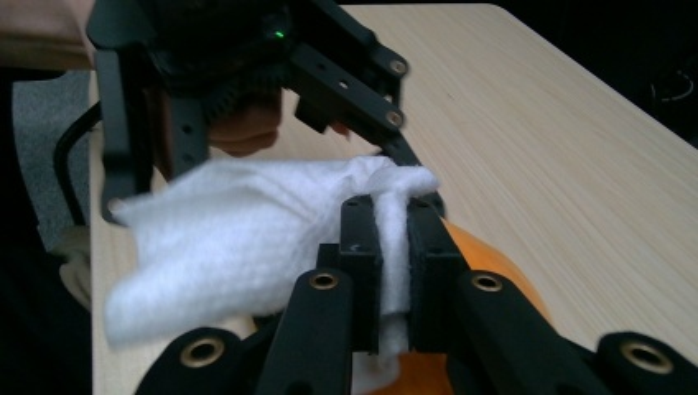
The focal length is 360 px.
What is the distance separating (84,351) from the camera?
26.0 cm

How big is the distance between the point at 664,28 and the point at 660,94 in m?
0.30

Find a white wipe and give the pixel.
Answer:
(239, 239)

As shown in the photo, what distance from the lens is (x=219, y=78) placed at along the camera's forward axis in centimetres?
12.1

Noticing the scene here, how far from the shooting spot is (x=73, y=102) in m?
1.16

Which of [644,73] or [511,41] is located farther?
[644,73]

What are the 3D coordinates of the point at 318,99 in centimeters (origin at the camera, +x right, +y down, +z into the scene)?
(-1.1, -3.8, 13.8)

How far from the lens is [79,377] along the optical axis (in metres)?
0.25

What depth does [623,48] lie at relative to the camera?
4.159ft

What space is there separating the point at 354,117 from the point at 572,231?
0.811 feet

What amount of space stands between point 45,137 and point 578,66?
1.34 m

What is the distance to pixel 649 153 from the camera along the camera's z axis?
1.279 ft

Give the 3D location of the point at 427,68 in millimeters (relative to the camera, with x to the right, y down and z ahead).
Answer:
(95, -157, 428)

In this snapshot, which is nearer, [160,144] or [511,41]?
[160,144]

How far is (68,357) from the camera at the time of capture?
25.4 cm

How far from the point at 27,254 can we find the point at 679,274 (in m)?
0.55

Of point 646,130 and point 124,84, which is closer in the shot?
point 124,84

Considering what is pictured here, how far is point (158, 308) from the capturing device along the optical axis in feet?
0.28
